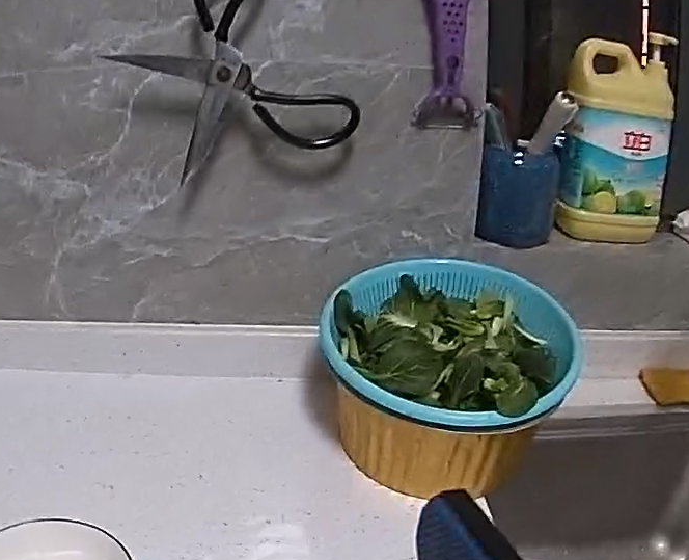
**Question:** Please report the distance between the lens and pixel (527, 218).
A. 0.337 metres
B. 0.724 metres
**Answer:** B

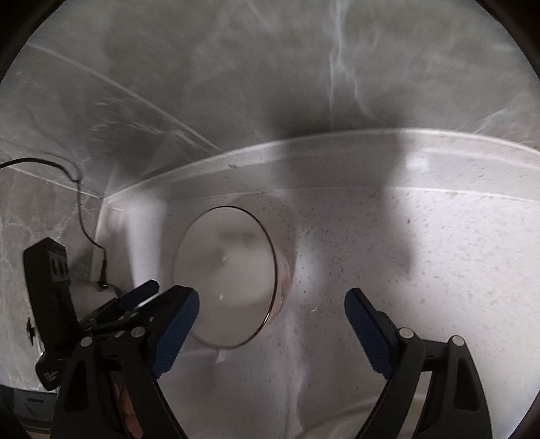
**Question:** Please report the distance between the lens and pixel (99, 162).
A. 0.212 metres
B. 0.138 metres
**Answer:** A

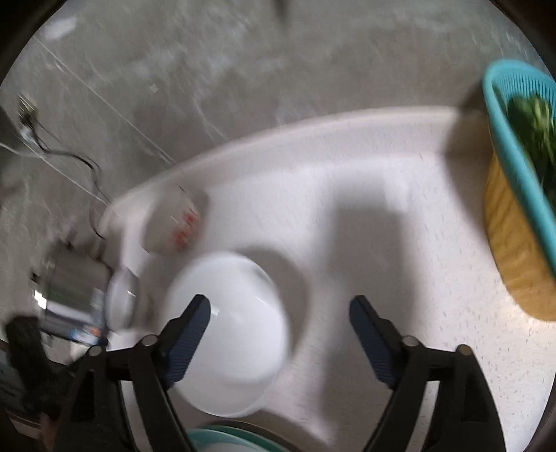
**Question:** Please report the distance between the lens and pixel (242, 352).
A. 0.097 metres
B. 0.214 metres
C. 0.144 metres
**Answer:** B

